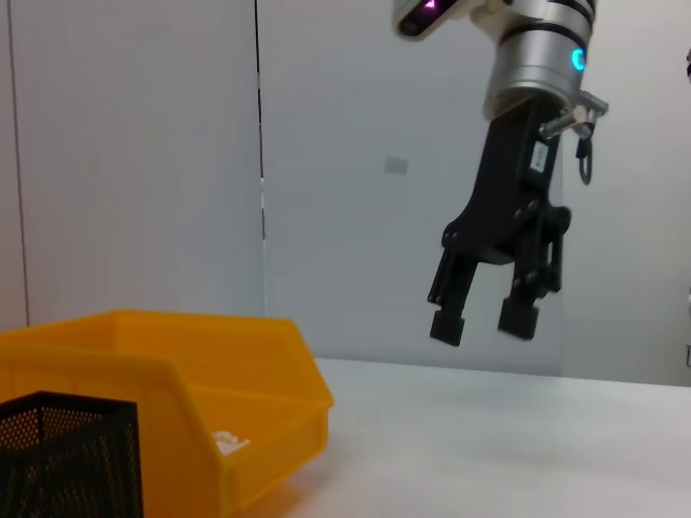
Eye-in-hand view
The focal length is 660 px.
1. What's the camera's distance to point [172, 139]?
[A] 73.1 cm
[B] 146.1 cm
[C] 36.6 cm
[A]
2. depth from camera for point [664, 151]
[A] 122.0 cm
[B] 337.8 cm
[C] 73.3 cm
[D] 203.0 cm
[D]
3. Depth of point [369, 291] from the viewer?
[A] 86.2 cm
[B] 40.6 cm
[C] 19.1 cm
[A]
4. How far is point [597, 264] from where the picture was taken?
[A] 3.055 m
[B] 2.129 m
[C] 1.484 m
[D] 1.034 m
[B]
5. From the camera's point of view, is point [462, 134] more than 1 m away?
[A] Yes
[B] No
[B]
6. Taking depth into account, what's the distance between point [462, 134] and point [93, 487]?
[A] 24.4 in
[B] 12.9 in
[A]
